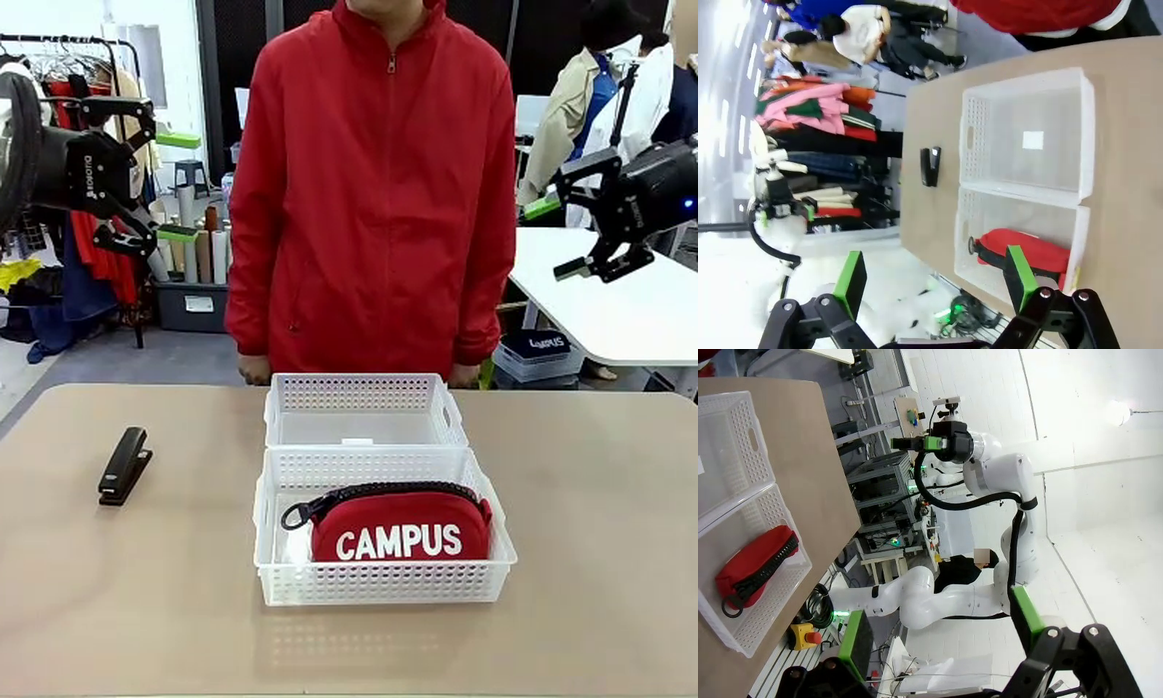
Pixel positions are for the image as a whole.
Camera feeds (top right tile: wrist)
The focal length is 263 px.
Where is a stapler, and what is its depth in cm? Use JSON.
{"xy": [929, 166], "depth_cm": 76.3}
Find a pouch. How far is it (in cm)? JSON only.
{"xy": [1041, 255], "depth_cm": 41.0}
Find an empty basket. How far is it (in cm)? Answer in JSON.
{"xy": [1025, 134], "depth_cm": 51.6}
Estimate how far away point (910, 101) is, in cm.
92.5
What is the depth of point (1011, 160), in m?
0.548
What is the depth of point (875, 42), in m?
1.845
